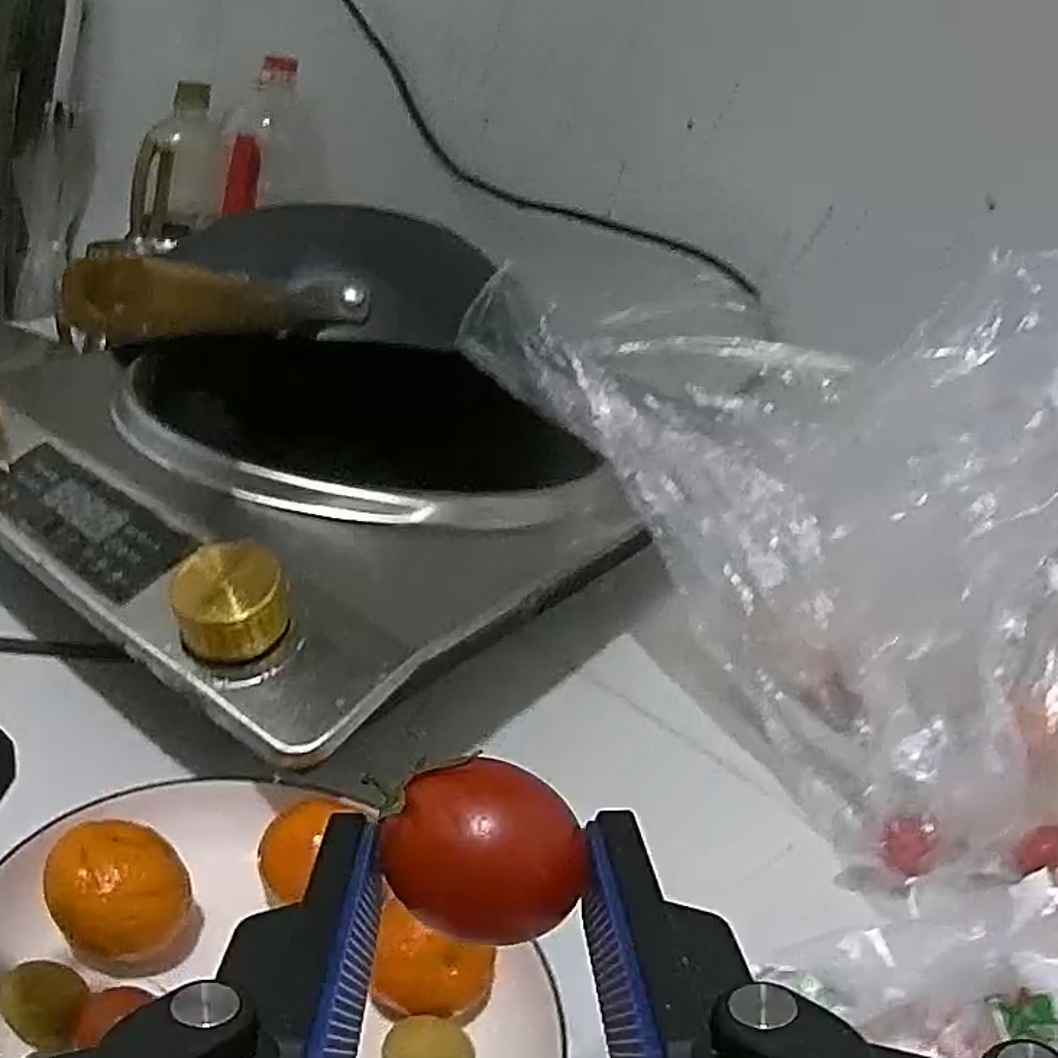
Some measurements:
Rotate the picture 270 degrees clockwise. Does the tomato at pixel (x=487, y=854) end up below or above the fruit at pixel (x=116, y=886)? above
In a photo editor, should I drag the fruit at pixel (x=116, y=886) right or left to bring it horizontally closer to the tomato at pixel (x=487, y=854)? right
